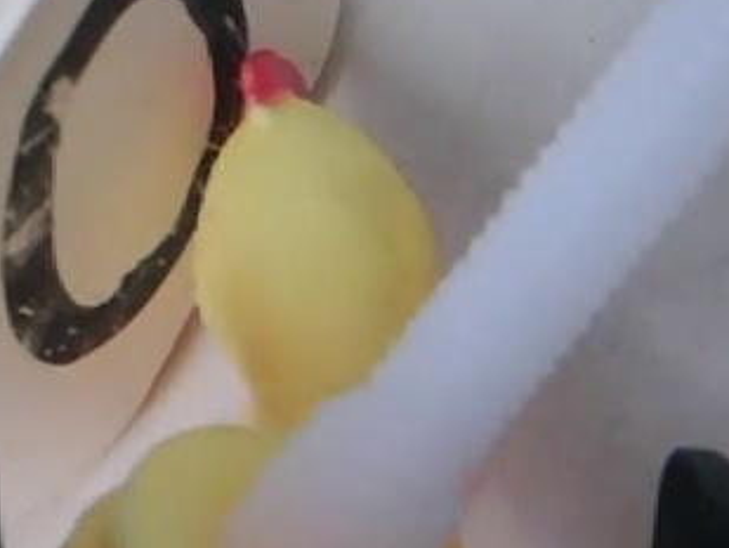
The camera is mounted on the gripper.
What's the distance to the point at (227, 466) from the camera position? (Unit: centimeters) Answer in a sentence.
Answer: The point at (227, 466) sits 10.8 cm from the camera.
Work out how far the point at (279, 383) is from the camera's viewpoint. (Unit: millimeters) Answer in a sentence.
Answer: The point at (279, 383) is at a depth of 163 mm.
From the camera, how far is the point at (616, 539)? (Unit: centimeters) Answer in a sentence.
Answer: Along the camera's viewing axis, the point at (616, 539) is 19.0 cm out.
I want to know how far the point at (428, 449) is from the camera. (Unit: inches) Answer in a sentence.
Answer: The range from the camera to the point at (428, 449) is 3.9 in.
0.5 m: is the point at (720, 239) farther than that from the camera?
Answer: no
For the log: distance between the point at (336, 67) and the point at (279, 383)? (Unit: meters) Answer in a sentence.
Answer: The point at (279, 383) lies at a distance from the point at (336, 67) of about 0.096 m.
